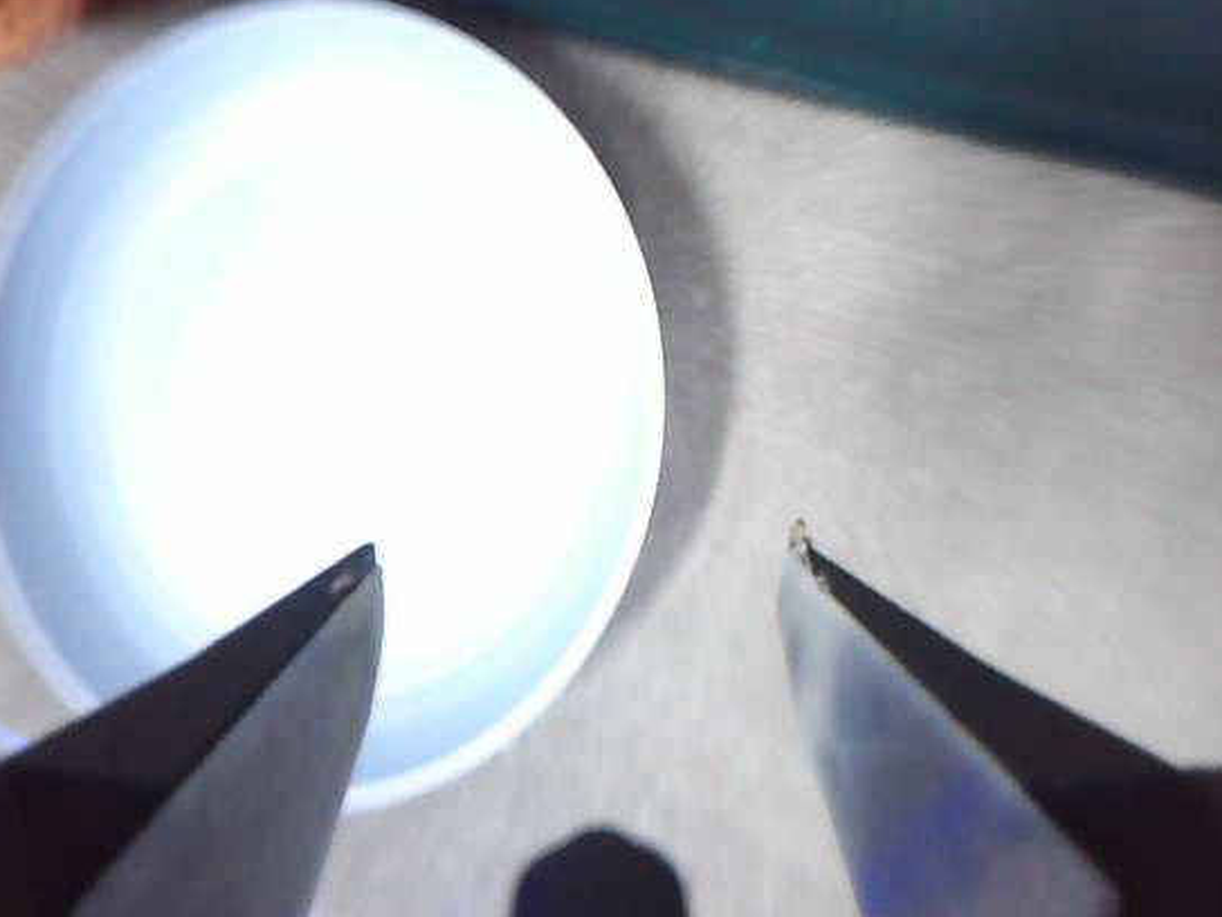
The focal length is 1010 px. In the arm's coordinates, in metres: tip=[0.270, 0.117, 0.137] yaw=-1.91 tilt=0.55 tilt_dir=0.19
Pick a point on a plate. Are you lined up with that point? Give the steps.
Plate: at (313, 300)
Going straight down, the gripper lands at: (738, 548)
Gap right in the picture ~ -0.118 m
Gap up in the picture ~ 0.064 m
Picture right, in the arm's axes = (cos(yaw), sin(yaw)) = (cos(-1.91), sin(-1.91)) = (-0.333, -0.943)
Picture up, in the arm's axes = (-sin(yaw), cos(yaw)) = (0.943, -0.333)
Move = gap right * picture right + gap up * picture up = -0.118 * (-0.333, -0.943) + 0.064 * (0.943, -0.333) = (0.100, 0.090) m
New position = tip + move = (0.270, 0.117) + (0.100, 0.090) = (0.370, 0.207) m
Length of the move = sqrt(0.100**2 + 0.090**2) = 0.135 m
Lined up (within 0.02 m)? 0.135 >= 0.02, so no
